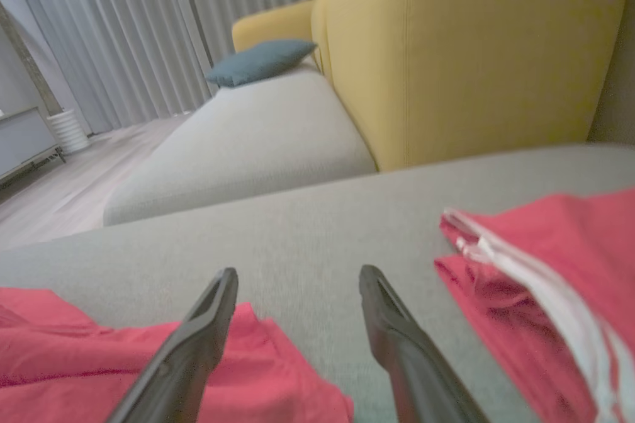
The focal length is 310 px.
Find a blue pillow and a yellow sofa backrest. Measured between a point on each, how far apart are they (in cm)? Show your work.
Blue pillow: pixel (272, 57), depth ≈ 148.1 cm
Yellow sofa backrest: pixel (465, 77), depth ≈ 40.6 cm
Difference across the image ≈ 78.0 cm
Depth difference = 148.1 − 40.6 = 107.5 cm
Straight-line distance = √(difference across the image² + depth difference²) = √(78.0² + 107.5²) = 132.8 cm
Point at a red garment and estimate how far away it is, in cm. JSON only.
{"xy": [14, 373], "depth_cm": 15.3}
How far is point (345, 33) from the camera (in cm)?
76.8
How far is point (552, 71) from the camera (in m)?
0.40
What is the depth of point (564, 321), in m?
0.14
